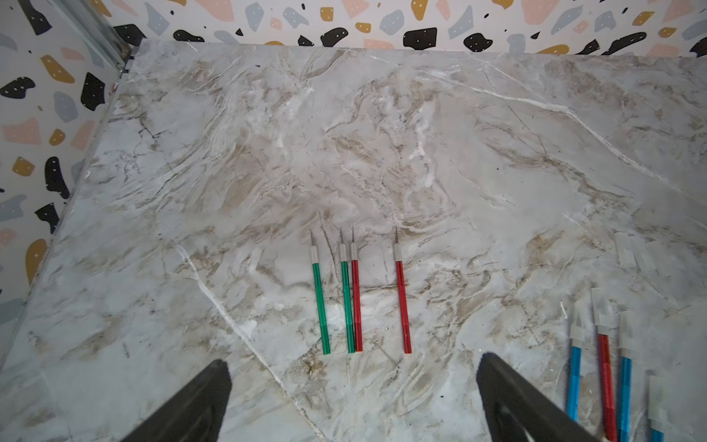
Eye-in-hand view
- farther of the spot at pixel (505,344) and the spot at pixel (631,176): the spot at pixel (631,176)
- depth at the spot at pixel (176,312): 11.1 inches
- estimated depth of the spot at pixel (540,137): 14.3 inches
- the spot at pixel (400,275) camera range: 11.5 inches
- the spot at pixel (337,190) camera range: 13.1 inches
